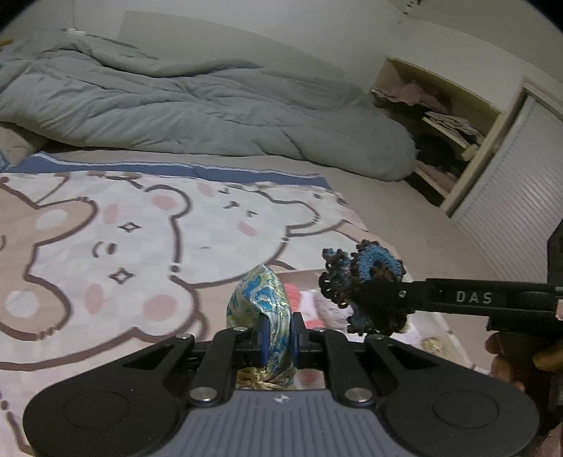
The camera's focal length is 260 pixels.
- the spot at column 476, row 331 compared to the spot at column 410, row 231, nearer: spot at column 476, row 331
- the pouch at column 262, row 309 observed depth (cm): 13.3
- depth to the duvet at column 176, row 109 (cm): 61.8
- measured depth of the spot at column 155, row 316 (cm): 30.3
- deeper of the blanket at column 141, row 225 and the spot at column 389, row 184: spot at column 389, row 184
- depth to the spot at column 337, row 319 (cm): 37.2
